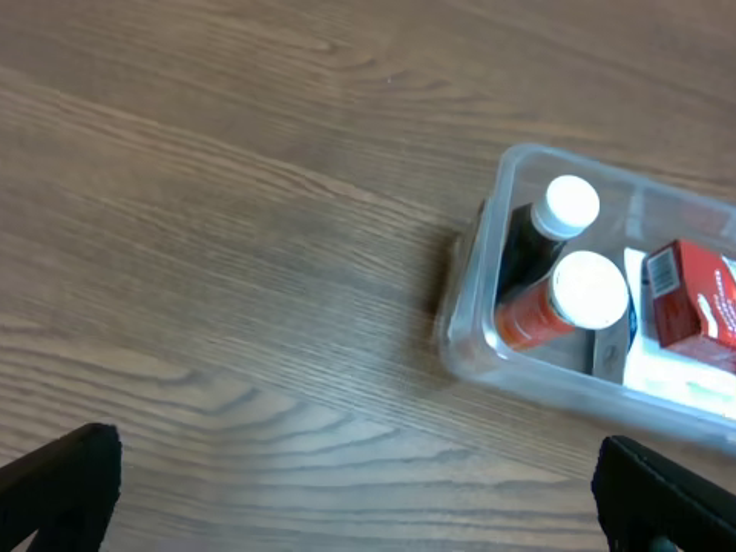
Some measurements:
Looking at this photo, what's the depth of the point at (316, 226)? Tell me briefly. It's roughly 0.353 m from the lens.
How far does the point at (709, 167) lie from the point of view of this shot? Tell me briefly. About 0.448 m.
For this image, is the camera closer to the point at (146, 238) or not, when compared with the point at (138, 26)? yep
